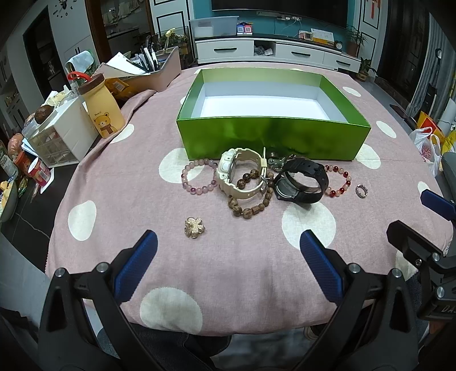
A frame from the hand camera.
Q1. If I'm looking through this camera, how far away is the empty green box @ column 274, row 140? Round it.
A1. 22 cm

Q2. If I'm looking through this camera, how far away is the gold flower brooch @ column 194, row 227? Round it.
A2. 18 cm

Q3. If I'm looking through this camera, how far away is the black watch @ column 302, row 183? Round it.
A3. 22 cm

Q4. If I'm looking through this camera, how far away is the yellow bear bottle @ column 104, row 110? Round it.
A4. 27 cm

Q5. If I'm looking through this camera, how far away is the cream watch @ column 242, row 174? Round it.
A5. 24 cm

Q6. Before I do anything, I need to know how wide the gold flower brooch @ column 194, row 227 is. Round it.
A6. 2 cm

